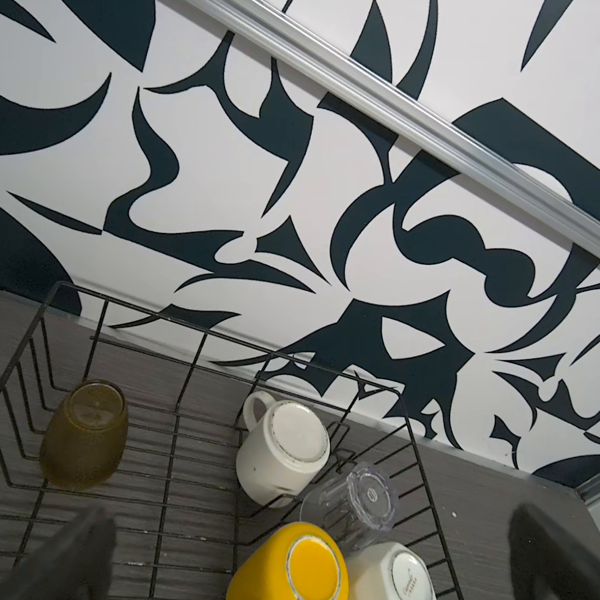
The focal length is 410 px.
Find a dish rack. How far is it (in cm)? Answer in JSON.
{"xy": [191, 525], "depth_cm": 43.2}
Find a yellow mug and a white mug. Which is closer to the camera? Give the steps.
Yellow mug: pixel (289, 586), depth ≈ 31.4 cm
White mug: pixel (281, 456), depth ≈ 42.0 cm
Comparison: 31.4 < 42.0
Answer: yellow mug
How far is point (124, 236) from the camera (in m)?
0.509
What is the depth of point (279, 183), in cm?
48.3
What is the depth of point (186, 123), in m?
0.438
